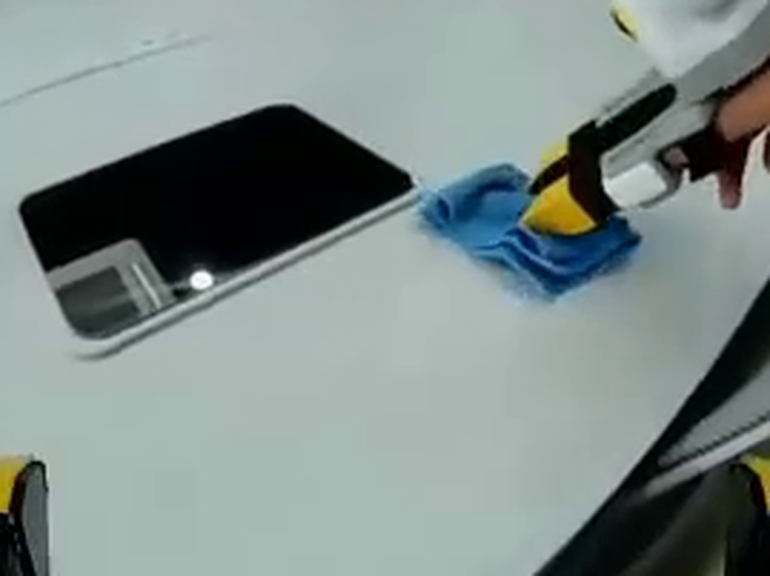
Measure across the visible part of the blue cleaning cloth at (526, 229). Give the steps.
Real size ≈ 10.7 cm
Edge pixels: (447, 189), (608, 270)
Size in the image = √((608 − 447)² + (270 − 189)²) = 180 px
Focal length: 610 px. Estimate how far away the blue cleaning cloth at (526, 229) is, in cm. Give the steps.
Distance = focal length × real size / size in the image = 610 × 10.7 / 180 = 36.3 cm
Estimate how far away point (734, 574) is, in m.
0.074
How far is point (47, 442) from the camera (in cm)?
23.2
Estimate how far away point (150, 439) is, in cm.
24.0
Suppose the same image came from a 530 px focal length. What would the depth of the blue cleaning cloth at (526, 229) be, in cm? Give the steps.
Distance = focal length × real size / size in the image = 530 × 10.7 / 180 = 31.5 cm
